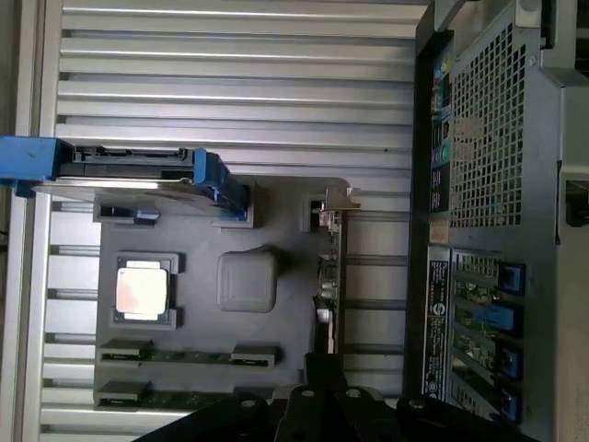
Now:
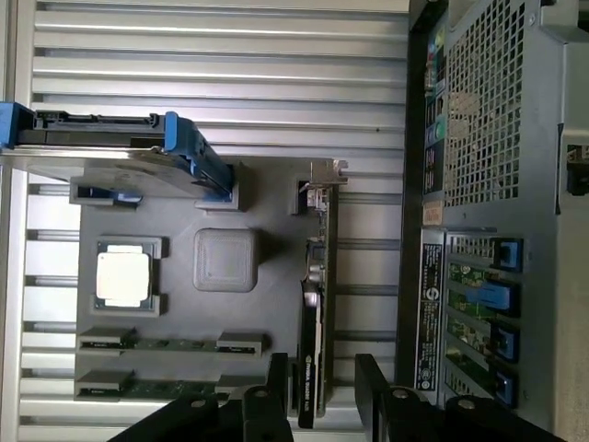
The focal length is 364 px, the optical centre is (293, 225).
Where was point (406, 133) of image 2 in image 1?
[413, 154]
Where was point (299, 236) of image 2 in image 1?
[310, 251]
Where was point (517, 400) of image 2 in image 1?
[521, 415]
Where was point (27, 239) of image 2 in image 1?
[49, 254]
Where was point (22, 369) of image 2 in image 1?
[43, 379]
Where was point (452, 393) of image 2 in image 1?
[458, 406]
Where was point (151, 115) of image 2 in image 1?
[180, 149]
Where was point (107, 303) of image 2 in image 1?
[126, 316]
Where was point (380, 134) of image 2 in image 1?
[388, 154]
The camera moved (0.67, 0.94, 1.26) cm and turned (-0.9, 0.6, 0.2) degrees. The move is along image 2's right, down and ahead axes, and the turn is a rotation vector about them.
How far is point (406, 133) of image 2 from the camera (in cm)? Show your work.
Same point in image 1: (413, 154)
Lens distortion: small
With the camera's turn undone = (413, 154) rotated by (0.9, -0.6, -0.2) degrees = (409, 148)
Shift in y = 148 - 133 = 15 px
Pixels from centre = 148 - 225 = -77 px
Depth = (focal length · move down - pixels from centre · move ahead) / shift = (364 · 0.94 - (-77) · 1.26) / 15 = (342.16 - (-97.02)) / 15 = 439.18 / 15 = 29.3 cm
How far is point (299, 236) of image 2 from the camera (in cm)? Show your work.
Same point in image 1: (310, 251)
Lens distortion: small
With the camera's turn undone = (310, 251) rotated by (0.9, -0.6, -0.2) degrees = (306, 245)
Shift in y = 245 - 236 = 9 px, too small to triangulate
Depth ≈ 30.7 cm
